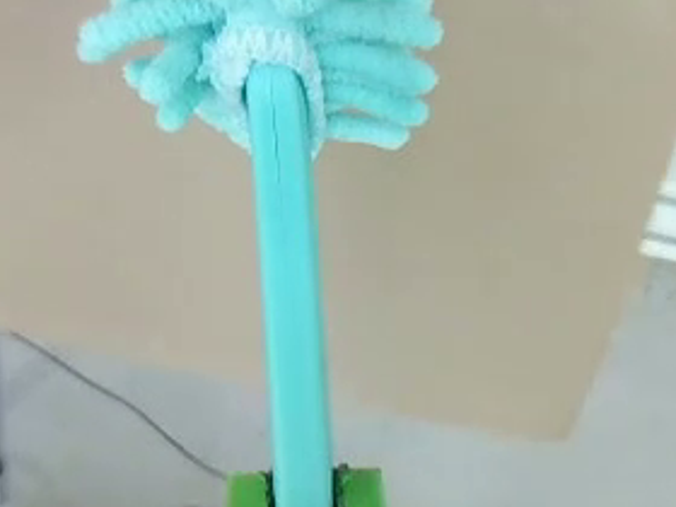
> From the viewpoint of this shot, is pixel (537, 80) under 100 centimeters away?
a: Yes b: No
a
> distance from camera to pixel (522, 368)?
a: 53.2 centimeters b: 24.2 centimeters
a
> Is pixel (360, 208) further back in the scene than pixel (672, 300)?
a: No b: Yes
a
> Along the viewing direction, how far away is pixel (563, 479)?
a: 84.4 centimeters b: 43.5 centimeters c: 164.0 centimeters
c
